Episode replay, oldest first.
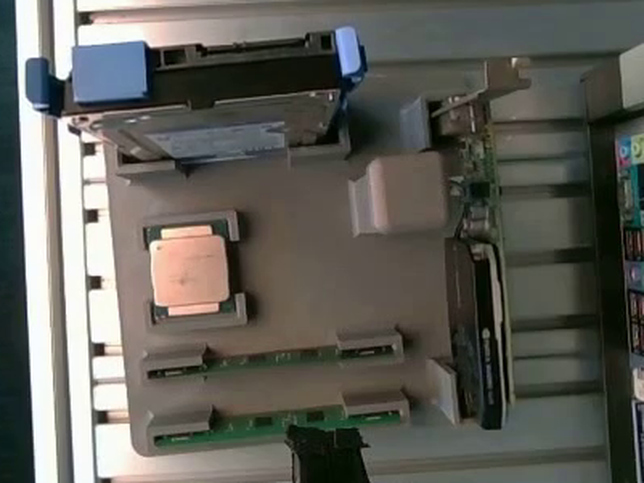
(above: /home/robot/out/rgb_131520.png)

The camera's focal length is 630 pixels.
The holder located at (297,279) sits 372 millimetres from the camera.
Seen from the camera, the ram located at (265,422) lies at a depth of 361 millimetres.
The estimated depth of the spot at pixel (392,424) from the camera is 357 millimetres.
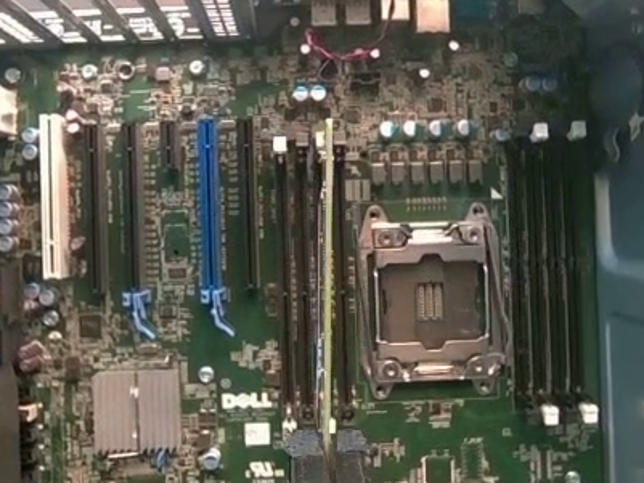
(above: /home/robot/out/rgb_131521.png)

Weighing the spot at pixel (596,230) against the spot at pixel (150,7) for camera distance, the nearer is the spot at pixel (150,7).
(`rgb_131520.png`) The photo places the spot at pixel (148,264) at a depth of 368 millimetres.
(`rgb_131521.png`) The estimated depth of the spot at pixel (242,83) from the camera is 338 millimetres.
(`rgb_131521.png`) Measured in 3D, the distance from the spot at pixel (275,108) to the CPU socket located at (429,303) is 134 millimetres.
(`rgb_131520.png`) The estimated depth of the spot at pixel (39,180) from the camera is 371 millimetres.
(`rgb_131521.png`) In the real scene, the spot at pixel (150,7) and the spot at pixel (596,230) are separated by 258 millimetres, point to point.
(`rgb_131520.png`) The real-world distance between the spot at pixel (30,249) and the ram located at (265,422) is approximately 174 millimetres.
